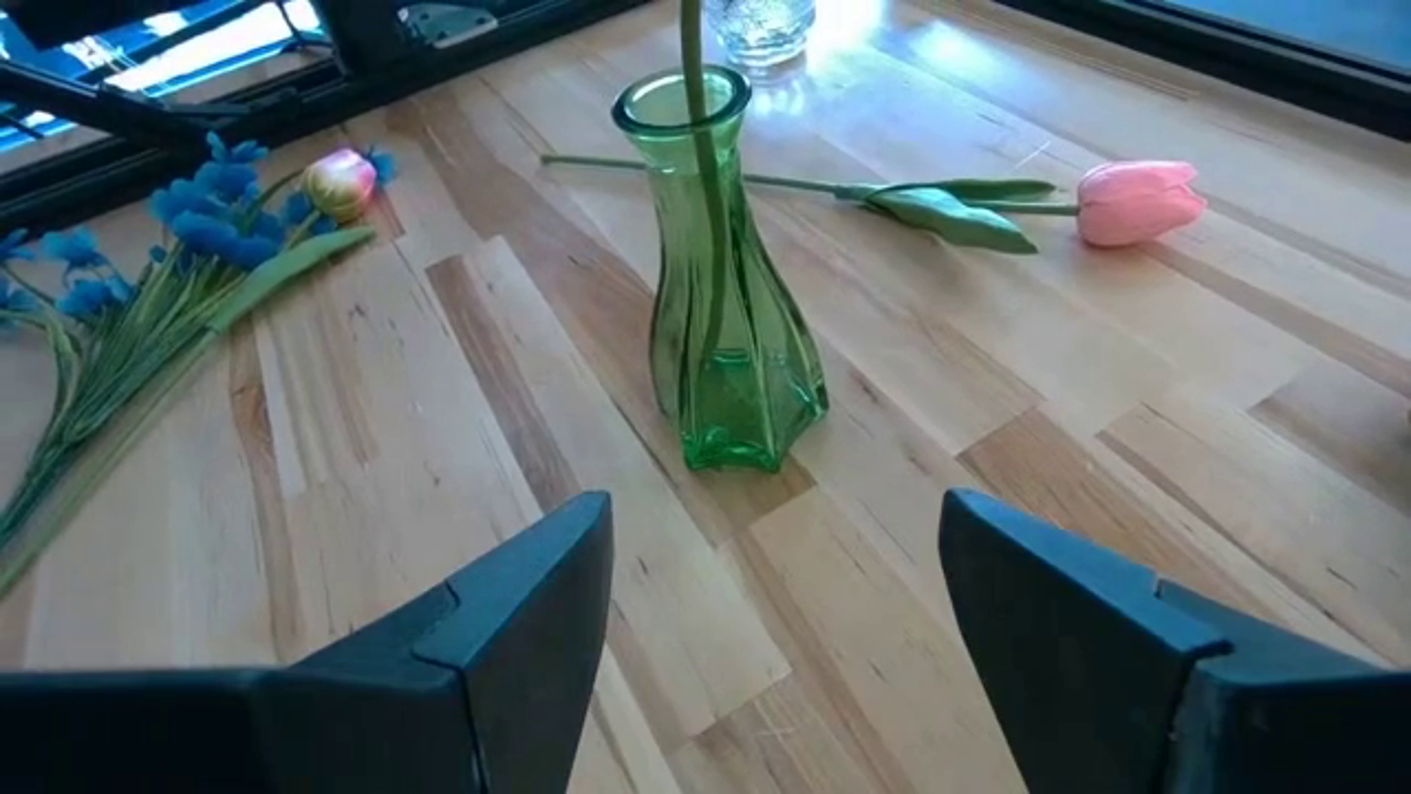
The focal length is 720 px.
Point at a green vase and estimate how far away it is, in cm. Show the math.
Pixel: (717, 287)
Edges: (661, 74), (759, 466)
Span in pixels = sqrt((759 - 661)^2 + (466 - 74)^2) = 404 px
Actual span: about 13.1 cm
Depth = focal length * actual span / span in pixels = 720 * 13.1 / 404 = 23.3 cm
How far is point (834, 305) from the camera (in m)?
0.312
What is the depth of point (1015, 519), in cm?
9.4
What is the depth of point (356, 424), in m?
0.306
